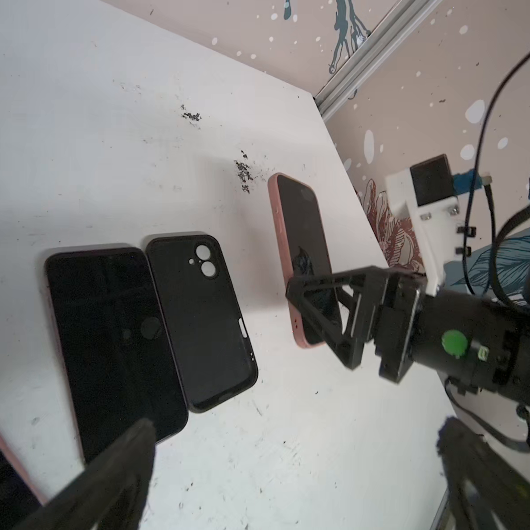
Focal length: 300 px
How long do you think the empty black case at (200, 319) is (centimetres)? Return JSON. Answer: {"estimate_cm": 15.3}
Would you mind estimating how wide the empty black case at (200, 319) is (centimetres)? Return JSON. Answer: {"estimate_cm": 7.5}
Find the real distance, not the image one, between the bare phone at (116, 341) and the empty black case at (200, 319). (in centimetres) Return JSON. Answer: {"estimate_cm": 7.2}
checking depth order, the bare phone at (116, 341) or the empty black case at (200, 319) nearer the camera? Return JSON. Answer: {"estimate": "bare phone"}
